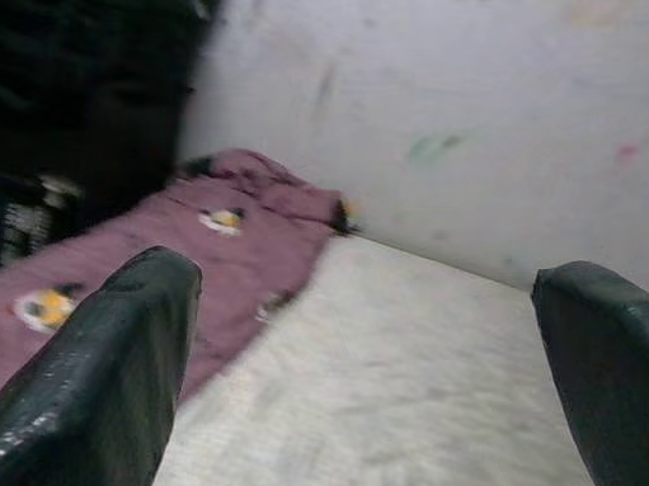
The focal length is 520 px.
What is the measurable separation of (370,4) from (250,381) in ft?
3.01

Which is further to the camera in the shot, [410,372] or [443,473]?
[410,372]

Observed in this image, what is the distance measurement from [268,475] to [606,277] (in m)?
0.59

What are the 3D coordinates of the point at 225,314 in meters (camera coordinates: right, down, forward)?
(-0.161, 0.116, 0.845)

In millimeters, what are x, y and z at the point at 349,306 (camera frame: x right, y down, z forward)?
(50, 123, 1005)

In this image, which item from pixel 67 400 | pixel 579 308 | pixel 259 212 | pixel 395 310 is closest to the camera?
pixel 67 400

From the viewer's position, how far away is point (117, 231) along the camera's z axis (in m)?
1.01

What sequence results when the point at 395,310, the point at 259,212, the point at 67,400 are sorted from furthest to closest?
the point at 259,212, the point at 395,310, the point at 67,400

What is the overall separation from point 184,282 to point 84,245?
0.95m

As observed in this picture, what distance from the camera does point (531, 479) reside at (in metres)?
0.69

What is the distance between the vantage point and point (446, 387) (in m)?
0.83

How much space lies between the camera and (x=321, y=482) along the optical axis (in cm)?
60.6

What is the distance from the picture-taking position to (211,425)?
650 mm

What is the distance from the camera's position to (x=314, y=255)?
1.13 m

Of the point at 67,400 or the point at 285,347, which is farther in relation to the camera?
the point at 285,347

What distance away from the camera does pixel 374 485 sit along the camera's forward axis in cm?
62.0

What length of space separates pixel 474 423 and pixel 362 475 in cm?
22.7

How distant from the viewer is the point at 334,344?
2.875 ft

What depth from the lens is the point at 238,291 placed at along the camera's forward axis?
91.4cm

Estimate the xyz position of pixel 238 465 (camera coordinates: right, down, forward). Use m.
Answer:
(-0.101, 0.261, 0.604)

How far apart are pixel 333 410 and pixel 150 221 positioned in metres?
0.58

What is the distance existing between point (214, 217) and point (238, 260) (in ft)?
0.58

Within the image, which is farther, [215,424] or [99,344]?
[215,424]
